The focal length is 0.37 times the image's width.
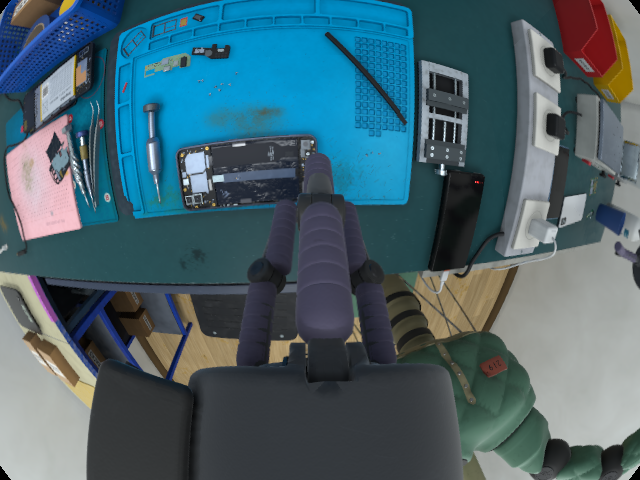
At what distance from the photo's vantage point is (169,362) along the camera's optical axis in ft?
4.706

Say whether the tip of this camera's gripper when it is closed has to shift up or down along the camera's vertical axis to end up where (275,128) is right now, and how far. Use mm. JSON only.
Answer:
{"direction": "up", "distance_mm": 97}

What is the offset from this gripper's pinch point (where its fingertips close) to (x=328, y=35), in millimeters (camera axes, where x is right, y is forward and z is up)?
(11, 50, 193)

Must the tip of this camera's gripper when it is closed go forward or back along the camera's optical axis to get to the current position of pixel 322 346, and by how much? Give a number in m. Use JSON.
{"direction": "back", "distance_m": 0.085}

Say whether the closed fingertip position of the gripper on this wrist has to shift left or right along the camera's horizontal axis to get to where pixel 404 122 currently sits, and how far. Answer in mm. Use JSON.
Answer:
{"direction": "right", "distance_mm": 96}

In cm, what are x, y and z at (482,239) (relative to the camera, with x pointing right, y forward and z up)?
(26.1, 31.7, 0.1)

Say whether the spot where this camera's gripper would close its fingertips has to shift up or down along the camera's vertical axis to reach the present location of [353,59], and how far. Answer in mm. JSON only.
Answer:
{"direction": "up", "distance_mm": 169}

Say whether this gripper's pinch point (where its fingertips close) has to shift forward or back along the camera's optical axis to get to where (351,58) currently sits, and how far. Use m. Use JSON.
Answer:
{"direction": "forward", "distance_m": 0.063}

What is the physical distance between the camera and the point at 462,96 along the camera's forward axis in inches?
8.41

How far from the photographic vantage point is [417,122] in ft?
0.769

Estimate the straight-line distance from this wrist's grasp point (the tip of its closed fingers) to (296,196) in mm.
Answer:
125

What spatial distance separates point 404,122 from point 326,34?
130 mm

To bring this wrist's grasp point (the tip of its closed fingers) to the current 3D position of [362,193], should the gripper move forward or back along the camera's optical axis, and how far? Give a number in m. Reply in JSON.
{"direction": "forward", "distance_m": 0.133}

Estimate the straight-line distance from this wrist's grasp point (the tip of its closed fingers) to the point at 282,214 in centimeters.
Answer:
1.9

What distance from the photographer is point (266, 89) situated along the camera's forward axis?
8.02 inches

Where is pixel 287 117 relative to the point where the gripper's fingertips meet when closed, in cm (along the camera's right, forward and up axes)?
(-3.2, 8.9, 10.8)

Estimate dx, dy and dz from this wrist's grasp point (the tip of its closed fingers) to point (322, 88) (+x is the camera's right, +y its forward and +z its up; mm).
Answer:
(4, 80, 138)

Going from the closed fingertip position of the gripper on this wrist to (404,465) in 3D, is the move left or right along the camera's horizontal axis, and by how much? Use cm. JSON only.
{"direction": "right", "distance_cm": 1.6}
